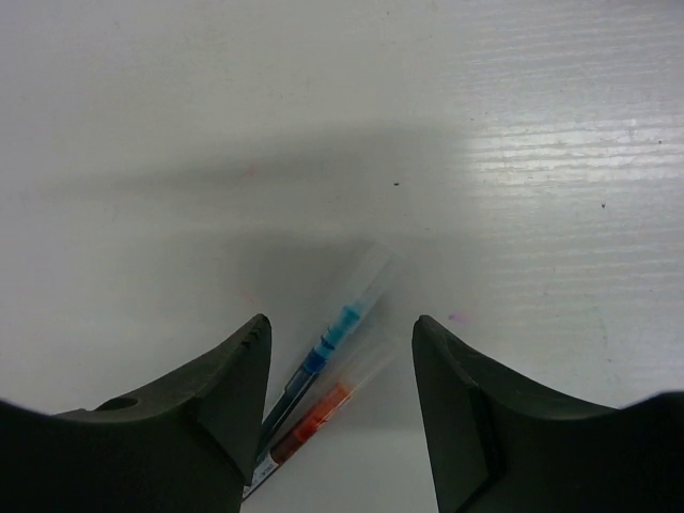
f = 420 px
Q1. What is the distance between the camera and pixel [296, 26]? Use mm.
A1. Somewhere near 169 mm.

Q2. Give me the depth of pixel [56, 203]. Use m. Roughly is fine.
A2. Pixel [56, 203] sits about 0.21 m away.

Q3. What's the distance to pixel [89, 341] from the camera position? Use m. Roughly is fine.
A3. It's 0.22 m away.

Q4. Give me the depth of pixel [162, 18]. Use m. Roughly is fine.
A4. 0.18 m or so.

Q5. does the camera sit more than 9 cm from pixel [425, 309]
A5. yes

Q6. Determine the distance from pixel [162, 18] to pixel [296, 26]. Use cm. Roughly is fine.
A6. My estimate is 6 cm.

